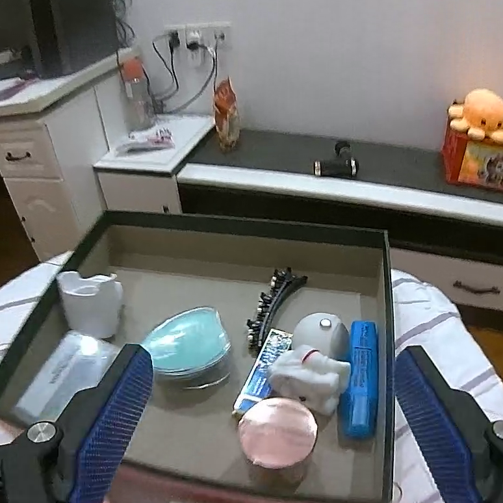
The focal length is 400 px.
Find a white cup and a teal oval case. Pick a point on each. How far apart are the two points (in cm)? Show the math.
White cup: at (90, 301), depth ≈ 30.3 cm
Teal oval case: at (191, 344), depth ≈ 28.7 cm
Difference in the image plane ≈ 9.2 cm
Depth difference = 30.3 − 28.7 = 1.6 cm
Distance = √(difference in the image plane² + depth difference²) = √(9.2² + 1.6²) = 9.3 cm
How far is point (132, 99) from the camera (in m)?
1.287
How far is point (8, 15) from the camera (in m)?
1.113
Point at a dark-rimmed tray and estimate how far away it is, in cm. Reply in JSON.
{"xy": [381, 376], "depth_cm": 26.9}
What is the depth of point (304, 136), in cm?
133.7
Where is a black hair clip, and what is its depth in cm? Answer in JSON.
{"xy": [269, 301], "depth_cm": 34.5}
